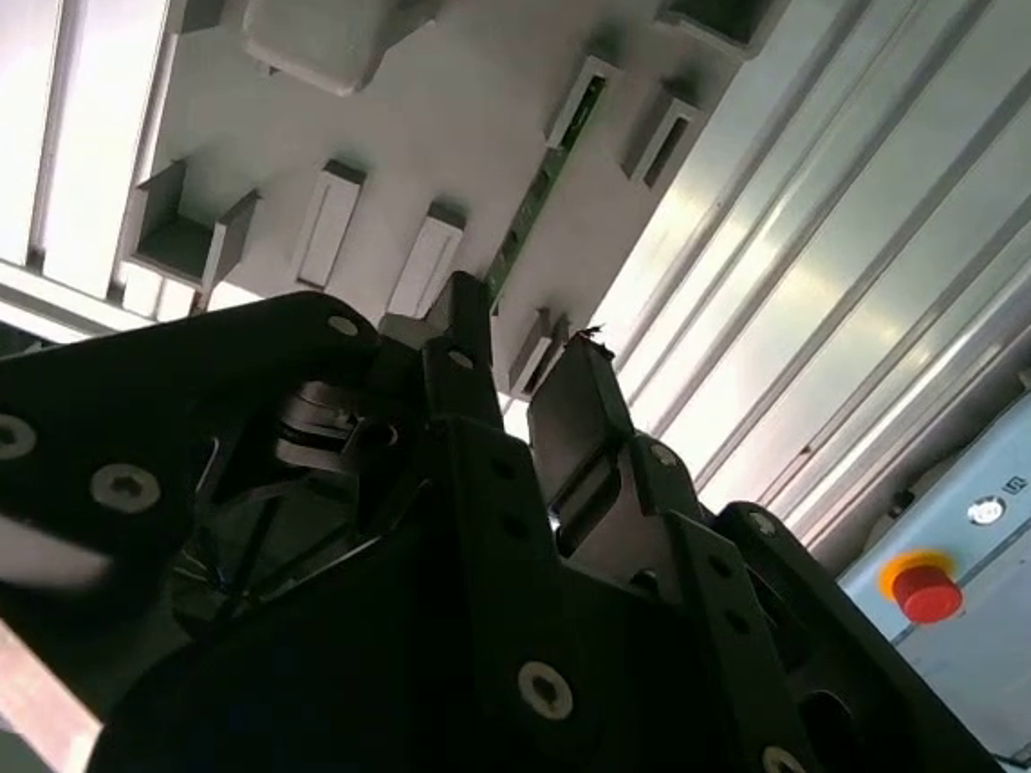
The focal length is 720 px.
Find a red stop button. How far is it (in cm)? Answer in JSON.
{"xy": [927, 595], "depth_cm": 34.8}
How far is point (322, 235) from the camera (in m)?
0.312
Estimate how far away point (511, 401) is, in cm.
37.3
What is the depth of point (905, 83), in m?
0.284
